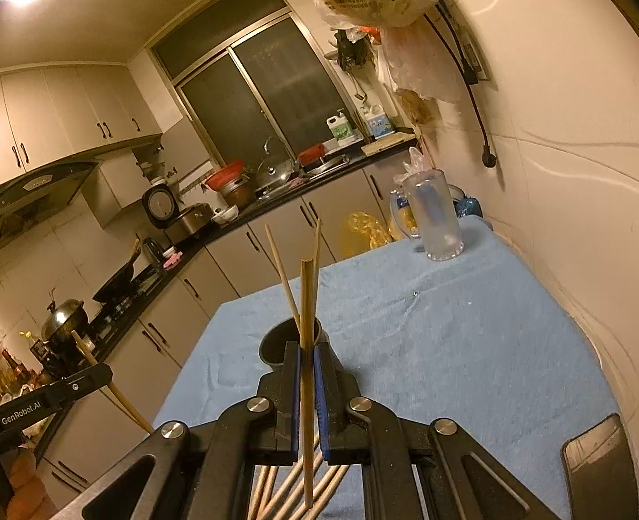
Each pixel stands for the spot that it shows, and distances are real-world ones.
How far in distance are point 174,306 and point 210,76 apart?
68.94 inches

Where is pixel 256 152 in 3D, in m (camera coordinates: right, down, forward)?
(-0.474, -0.838, 1.995)

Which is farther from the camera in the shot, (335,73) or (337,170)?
(335,73)

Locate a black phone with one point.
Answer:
(595, 466)

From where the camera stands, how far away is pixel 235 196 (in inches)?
72.30

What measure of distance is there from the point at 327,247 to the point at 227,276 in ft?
2.322

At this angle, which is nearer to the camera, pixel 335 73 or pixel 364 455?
pixel 364 455

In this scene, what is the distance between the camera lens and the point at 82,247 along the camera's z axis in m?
1.263

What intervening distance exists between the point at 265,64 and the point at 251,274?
5.162 feet

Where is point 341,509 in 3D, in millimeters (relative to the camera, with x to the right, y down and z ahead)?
(27, 240, 186)

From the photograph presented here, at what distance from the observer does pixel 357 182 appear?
1.429 metres

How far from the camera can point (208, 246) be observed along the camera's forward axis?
1.684 m

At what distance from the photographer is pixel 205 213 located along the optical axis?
5.657 ft

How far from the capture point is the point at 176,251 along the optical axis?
5.507 feet

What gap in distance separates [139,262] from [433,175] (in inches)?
77.55

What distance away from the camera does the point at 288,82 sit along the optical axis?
5.701ft

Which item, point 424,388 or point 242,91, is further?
point 242,91

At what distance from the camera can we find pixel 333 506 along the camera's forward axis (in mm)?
192
